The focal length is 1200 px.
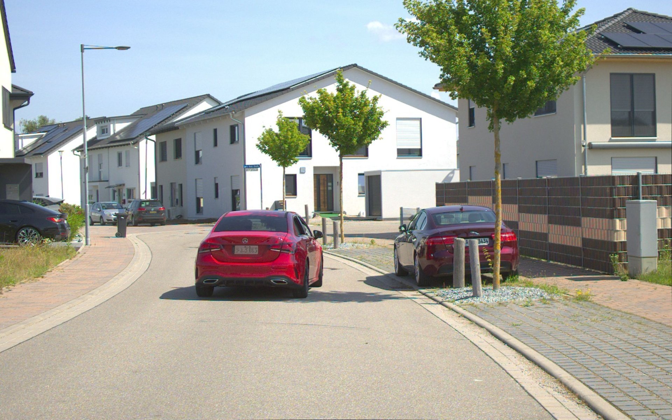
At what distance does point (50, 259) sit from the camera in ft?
85.4

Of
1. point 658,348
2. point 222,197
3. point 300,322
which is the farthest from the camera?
point 222,197

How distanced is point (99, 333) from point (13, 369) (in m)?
3.09

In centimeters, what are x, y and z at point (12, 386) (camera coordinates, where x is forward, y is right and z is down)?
(986, -264, 147)

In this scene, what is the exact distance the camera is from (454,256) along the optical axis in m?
20.9

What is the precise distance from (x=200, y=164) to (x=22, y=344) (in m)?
61.9

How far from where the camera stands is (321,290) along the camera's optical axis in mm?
21456

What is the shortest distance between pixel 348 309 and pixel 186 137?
60824mm

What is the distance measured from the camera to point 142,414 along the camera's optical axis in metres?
8.67

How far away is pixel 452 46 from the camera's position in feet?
59.8

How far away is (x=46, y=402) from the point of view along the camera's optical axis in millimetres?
9223

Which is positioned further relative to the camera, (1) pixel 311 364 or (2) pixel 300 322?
(2) pixel 300 322

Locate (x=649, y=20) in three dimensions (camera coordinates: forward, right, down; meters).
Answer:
(43.47, 11.45, -6.69)

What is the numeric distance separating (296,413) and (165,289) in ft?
42.3

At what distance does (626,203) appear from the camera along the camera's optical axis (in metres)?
21.9

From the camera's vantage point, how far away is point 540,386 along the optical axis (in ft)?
33.8

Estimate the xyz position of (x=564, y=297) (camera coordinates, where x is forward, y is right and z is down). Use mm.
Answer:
(18244, 3514, 1389)

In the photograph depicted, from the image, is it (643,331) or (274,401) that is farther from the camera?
(643,331)

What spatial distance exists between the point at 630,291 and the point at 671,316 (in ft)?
12.9

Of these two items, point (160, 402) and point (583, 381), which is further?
point (583, 381)

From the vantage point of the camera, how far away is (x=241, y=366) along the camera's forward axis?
11.1 meters

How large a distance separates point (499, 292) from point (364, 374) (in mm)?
8436

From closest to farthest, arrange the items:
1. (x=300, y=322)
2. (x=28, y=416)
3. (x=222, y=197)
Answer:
(x=28, y=416), (x=300, y=322), (x=222, y=197)
